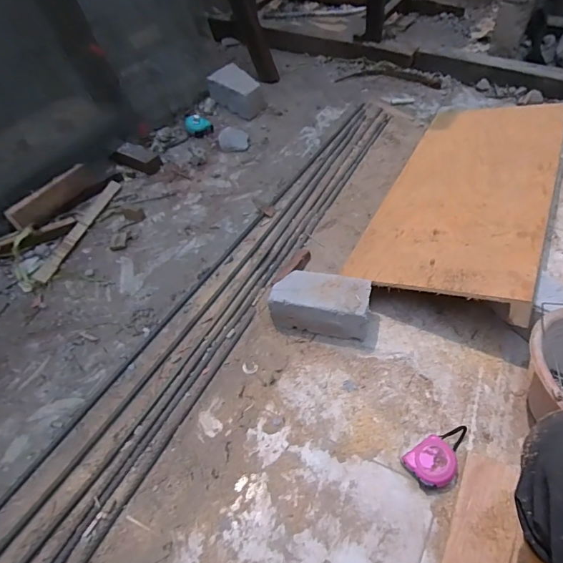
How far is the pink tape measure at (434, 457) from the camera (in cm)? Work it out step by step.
Edges: (400, 460), (457, 460)
True size: about 10.2 cm
Apparent size = 457 - 400 = 57 px
Focal length: about 400 px
Distance from the camera = focal length * true size / apparent size = 400 * 10.2 / 57 = 71.6 cm
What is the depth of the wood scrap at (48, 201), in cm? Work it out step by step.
Edges: (10, 224), (101, 165)
True size: about 30.4 cm
Apparent size = sqrt((101 - 10)^2 + (224 - 165)^2) = 108 px
Distance from the camera = focal length * true size / apparent size = 400 * 30.4 / 108 = 112.6 cm
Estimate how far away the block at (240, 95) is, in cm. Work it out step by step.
Edges: (213, 72), (261, 113)
True size: about 23.6 cm
Apparent size = sqrt((261 - 213)^2 + (113 - 72)^2) = 63 px
Distance from the camera = focal length * true size / apparent size = 400 * 23.6 / 63 = 149.8 cm
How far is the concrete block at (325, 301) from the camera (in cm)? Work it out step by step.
Edges: (267, 298), (369, 312)
True size: about 22.6 cm
Apparent size = sqrt((369 - 267)^2 + (312 - 298)^2) = 103 px
Distance from the camera = focal length * true size / apparent size = 400 * 22.6 / 103 = 87.8 cm
